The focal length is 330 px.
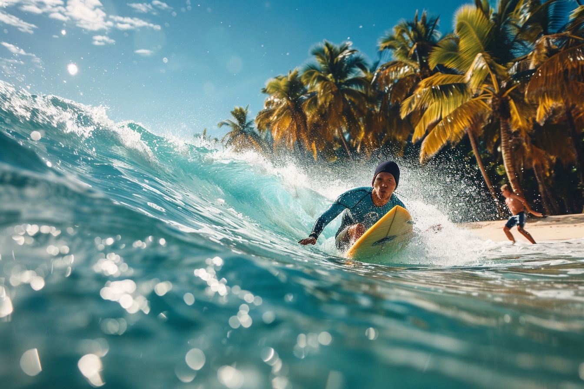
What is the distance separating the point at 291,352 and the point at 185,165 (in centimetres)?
754

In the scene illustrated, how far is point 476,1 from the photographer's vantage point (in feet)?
32.1

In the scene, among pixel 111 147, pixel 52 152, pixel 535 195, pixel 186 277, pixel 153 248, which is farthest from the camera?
pixel 535 195

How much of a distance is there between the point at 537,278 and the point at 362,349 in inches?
63.7

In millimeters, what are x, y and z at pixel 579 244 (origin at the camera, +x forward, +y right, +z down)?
(5188, 4553, 796)

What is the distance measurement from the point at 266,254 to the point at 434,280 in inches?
34.5

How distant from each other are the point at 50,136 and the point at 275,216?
378 cm

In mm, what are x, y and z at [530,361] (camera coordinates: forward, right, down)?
(690, 504, 354)

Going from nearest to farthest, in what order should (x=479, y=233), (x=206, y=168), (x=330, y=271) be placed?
(x=330, y=271) < (x=206, y=168) < (x=479, y=233)

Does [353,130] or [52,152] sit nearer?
[52,152]

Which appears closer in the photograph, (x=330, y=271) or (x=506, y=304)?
(x=506, y=304)

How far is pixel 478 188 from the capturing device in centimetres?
1562

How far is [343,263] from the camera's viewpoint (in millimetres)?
2273

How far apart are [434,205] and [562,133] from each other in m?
5.38

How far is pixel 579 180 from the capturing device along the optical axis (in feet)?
47.2

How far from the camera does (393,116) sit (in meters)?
16.2

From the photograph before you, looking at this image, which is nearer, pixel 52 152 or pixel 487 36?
pixel 52 152

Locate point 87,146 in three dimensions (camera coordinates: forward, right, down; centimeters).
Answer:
(404, -252, -59)

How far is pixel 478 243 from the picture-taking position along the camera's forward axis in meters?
5.87

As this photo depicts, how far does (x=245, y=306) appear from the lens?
891 millimetres

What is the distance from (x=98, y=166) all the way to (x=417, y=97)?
991 cm

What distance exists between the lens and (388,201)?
12.8ft

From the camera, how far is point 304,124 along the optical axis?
64.4 ft
